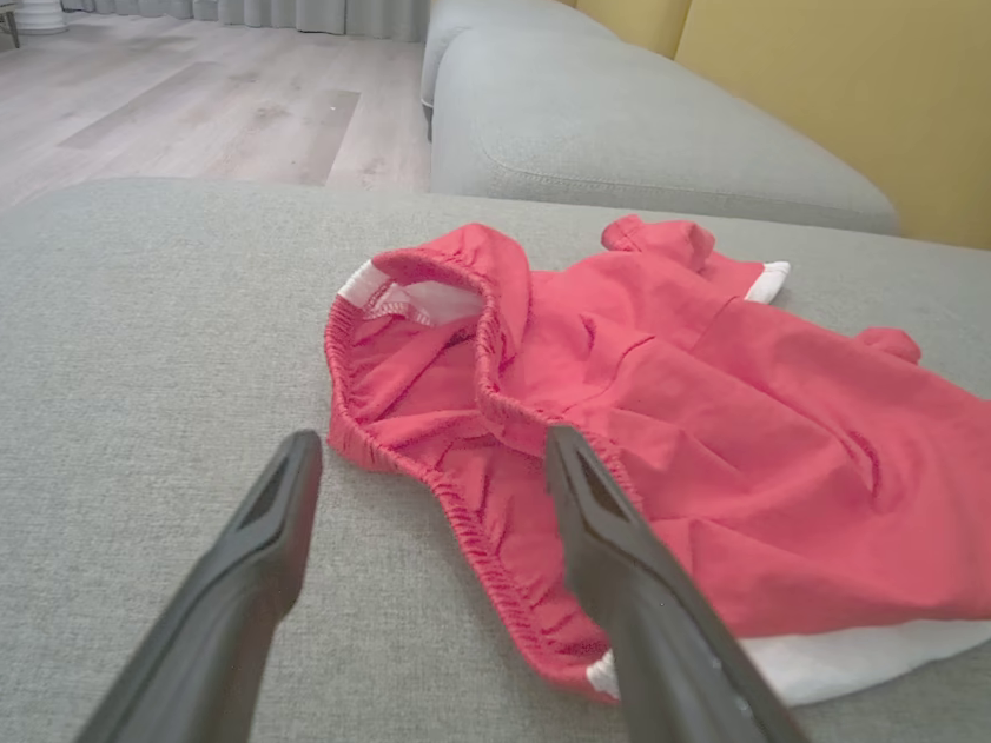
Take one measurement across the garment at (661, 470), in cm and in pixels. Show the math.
Real size ≈ 26.5 cm
Endpoints: (340, 294), (976, 643)
Size in the image = √((976 − 340)² + (643 − 294)²) = 725 px
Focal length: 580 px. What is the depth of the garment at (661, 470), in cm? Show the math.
Depth = focal length × real size ÷ size in the image = 580 × 26.5 ÷ 725 = 21.2 cm
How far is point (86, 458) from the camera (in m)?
0.22
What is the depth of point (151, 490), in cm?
20.9
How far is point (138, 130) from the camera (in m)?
1.66
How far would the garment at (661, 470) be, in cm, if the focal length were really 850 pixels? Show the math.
Depth = focal length × real size ÷ size in the image = 850 × 26.5 ÷ 725 = 31.1 cm
